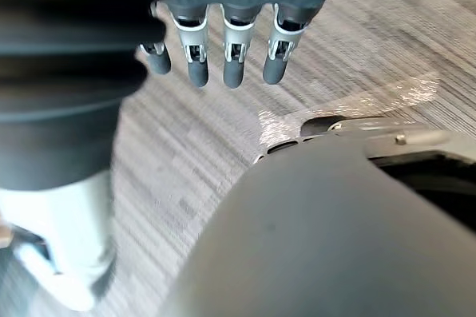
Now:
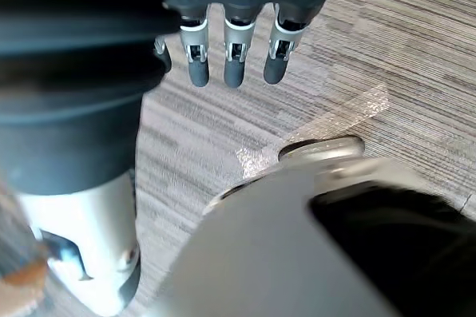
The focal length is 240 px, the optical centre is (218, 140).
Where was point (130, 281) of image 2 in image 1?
moved
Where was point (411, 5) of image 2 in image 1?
out of view
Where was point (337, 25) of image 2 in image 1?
out of view
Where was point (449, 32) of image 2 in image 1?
out of view
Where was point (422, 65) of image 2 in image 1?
out of view
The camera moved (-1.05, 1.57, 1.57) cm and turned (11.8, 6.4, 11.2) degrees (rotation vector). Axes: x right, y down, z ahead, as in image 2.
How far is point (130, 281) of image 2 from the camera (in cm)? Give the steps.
Match in image 1: it moved, so can't triangulate
Depth by eye ≈ 10.9 cm
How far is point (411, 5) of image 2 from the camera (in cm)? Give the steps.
Match in image 1: out of view, so can't triangulate
Depth by eye ≈ 49.3 cm
